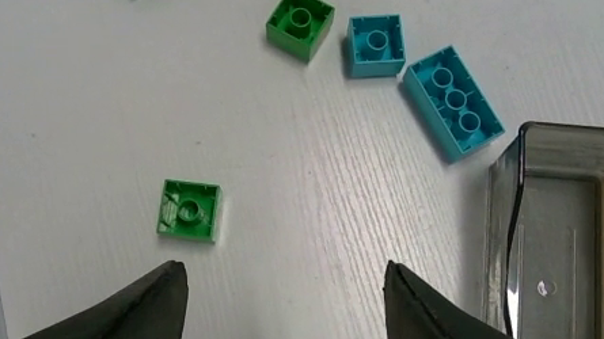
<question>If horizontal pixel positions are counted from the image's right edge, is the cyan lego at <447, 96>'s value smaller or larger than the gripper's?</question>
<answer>smaller</answer>
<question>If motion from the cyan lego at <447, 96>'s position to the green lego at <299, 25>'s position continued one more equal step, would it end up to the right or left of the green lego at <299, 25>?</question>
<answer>left</answer>
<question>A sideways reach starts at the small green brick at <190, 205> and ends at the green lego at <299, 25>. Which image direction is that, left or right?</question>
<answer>right</answer>
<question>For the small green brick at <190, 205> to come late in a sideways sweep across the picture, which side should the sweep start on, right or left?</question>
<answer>right</answer>
